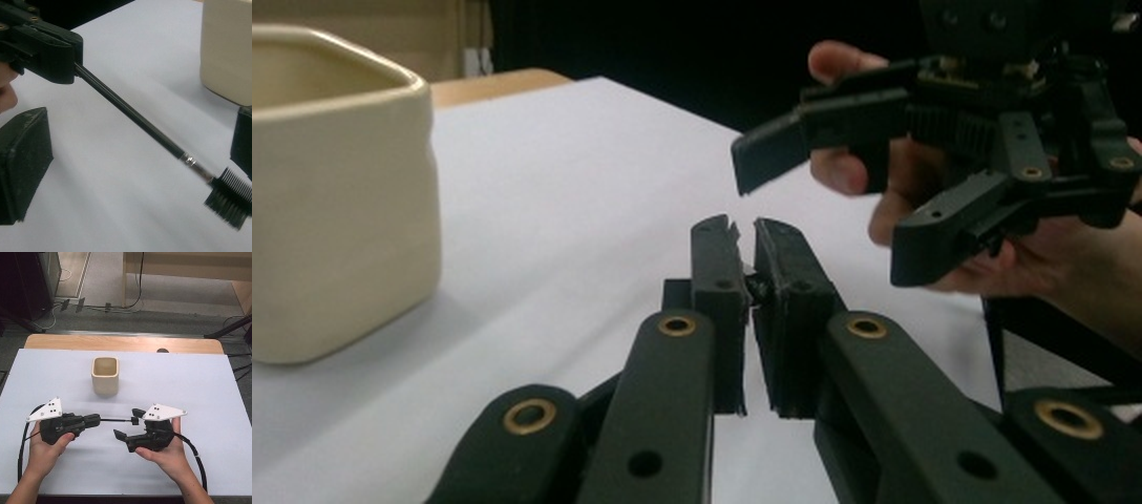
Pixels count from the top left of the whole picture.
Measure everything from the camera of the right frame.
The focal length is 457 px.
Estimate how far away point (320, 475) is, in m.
0.158
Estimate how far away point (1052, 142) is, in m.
0.169
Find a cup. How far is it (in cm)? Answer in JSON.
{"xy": [334, 198], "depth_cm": 15.9}
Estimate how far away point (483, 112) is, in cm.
43.6
